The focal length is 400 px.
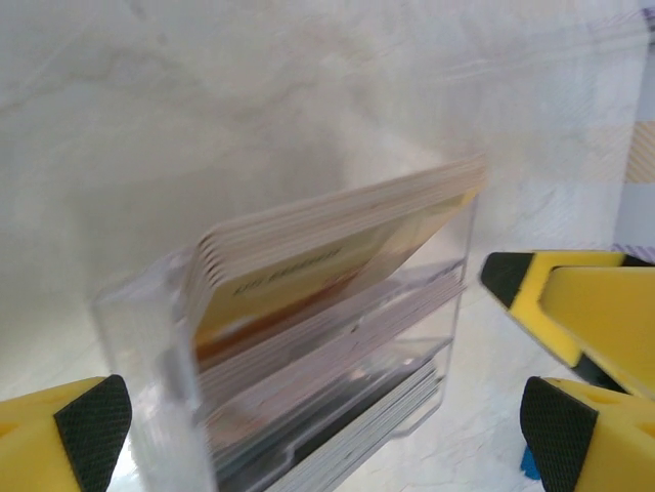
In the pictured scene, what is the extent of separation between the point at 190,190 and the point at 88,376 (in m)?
0.063

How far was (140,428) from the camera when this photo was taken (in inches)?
5.08

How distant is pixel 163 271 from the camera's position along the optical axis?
12.7 cm

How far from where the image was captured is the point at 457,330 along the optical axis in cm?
26.3

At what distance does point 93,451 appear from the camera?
80mm

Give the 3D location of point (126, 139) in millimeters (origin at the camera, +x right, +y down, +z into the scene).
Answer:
(-56, -31, 115)

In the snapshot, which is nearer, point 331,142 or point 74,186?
point 74,186

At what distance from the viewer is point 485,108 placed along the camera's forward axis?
0.824 ft

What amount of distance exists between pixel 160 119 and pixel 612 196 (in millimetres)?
542

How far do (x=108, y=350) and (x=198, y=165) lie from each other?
0.206ft

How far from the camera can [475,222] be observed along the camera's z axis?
0.260 metres

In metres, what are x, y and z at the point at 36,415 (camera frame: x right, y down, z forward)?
(-0.050, 0.030, 0.070)

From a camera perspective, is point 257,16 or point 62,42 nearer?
point 62,42

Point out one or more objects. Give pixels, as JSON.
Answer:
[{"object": "clear tray", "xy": [154, 338]}, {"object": "cards", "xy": [338, 231]}]

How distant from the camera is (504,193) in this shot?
0.283m

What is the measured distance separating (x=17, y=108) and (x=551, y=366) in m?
0.461

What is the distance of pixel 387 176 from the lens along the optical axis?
0.195 meters

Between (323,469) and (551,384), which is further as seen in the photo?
(323,469)
